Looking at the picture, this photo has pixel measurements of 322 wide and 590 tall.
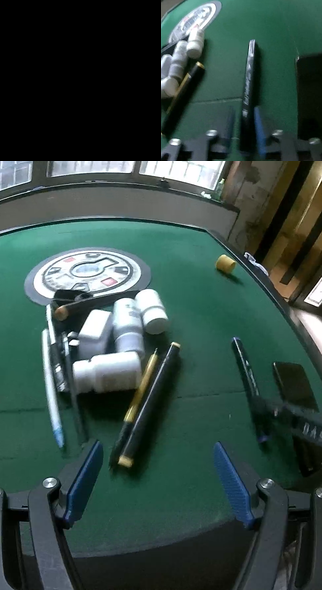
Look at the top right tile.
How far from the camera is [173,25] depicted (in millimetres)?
420

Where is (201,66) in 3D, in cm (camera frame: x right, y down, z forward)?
(-6.8, -2.4, 19.5)

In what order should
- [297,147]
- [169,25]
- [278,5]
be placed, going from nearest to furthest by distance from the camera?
[297,147]
[278,5]
[169,25]

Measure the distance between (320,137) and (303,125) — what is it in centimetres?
2.2

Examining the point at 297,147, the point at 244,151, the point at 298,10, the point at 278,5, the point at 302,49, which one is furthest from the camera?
the point at 278,5

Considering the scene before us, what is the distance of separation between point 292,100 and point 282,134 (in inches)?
2.24

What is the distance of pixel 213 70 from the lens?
0.632 ft

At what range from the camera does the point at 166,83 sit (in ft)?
0.589

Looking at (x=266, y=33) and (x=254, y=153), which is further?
(x=266, y=33)

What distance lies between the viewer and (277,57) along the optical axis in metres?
0.156

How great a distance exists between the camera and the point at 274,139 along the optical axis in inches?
2.99

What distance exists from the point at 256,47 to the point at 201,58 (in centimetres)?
11.0

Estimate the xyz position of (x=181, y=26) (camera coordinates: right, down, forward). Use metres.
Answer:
(-0.209, -0.187, 0.357)

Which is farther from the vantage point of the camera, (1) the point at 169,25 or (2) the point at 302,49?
(1) the point at 169,25

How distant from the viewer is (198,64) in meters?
0.195

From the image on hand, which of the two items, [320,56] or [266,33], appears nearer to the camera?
[320,56]

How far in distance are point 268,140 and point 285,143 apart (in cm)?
1.2

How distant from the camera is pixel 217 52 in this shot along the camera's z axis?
20.9 centimetres

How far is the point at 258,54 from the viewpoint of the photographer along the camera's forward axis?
0.171m

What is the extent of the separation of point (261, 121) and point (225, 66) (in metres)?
0.114

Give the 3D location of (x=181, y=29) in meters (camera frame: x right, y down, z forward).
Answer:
(-0.199, -0.168, 0.342)

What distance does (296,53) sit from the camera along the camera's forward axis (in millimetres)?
146

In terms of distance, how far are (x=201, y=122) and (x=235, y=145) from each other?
2.44 inches
